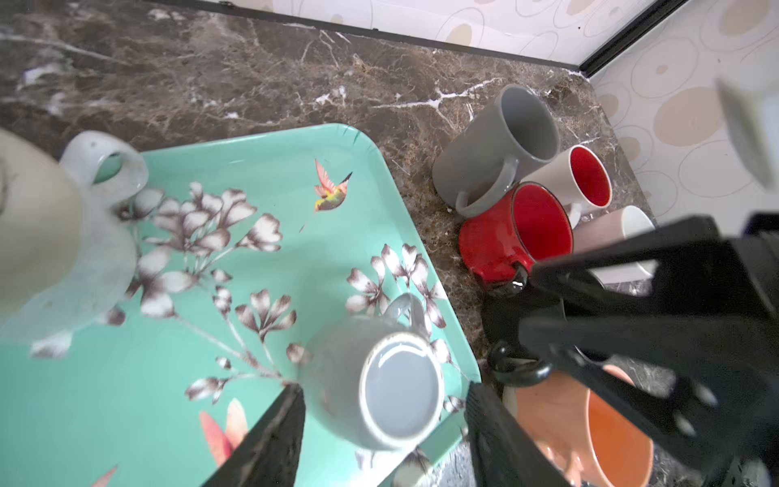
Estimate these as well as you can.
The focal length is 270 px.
Input: sideways + vertical offset from gripper axis to the tray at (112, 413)
Answer in centimetres.
Output: Left: 16.9 cm, down: 7.6 cm
Input: Under 20 cm from my fingertips to the white mug at (569, 186)? Write 1 for yes and 0 for no.
Output: 0
Input: Advance the TCP 9 cm along its approach direction: would it remain short of the tray? Write 1 for yes and 0 for no.
Output: 0
